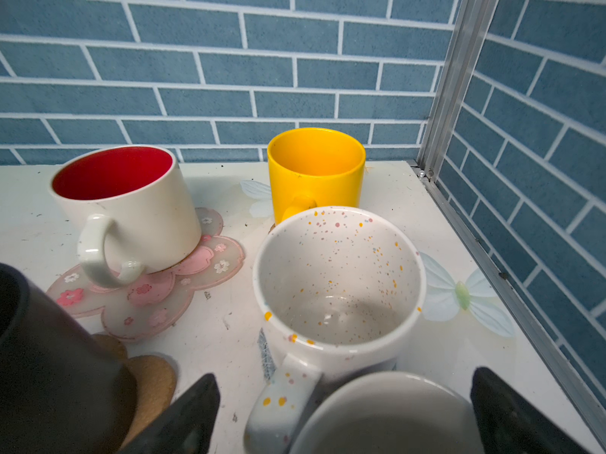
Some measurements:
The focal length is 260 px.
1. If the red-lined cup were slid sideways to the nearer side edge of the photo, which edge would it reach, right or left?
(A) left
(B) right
A
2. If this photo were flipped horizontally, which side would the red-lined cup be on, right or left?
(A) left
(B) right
B
